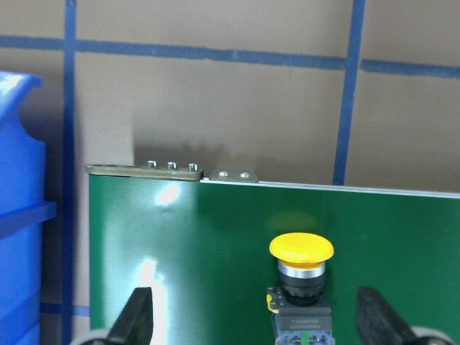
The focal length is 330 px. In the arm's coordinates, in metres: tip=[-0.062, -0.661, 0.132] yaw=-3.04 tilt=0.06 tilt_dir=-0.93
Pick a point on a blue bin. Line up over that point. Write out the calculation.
Blue bin: at (24, 208)
Going straight down, the gripper lands at: (253, 250)
Gap right in the image ≈ -0.179 m
Gap up in the image ≈ 0.028 m
Image right, in the arm's axes = (cos(yaw), sin(yaw)) = (cos(-3.04), sin(-3.04)) = (-0.995, -0.101)
Image up, in the arm's axes = (-sin(yaw), cos(yaw)) = (0.101, -0.995)
Move = gap right · image right + gap up · image up = -0.179 · (-0.995, -0.101) + 0.028 · (0.101, -0.995) = (0.181, -0.010) m
Target = tip + move = (-0.062, -0.661) + (0.181, -0.010) = (0.119, -0.671) m
Distance to move = √(0.181² + (-0.010)²) = 0.181 m
Lined up to begin with (within 0.02 m)? 0.181 ≥ 0.02, so no
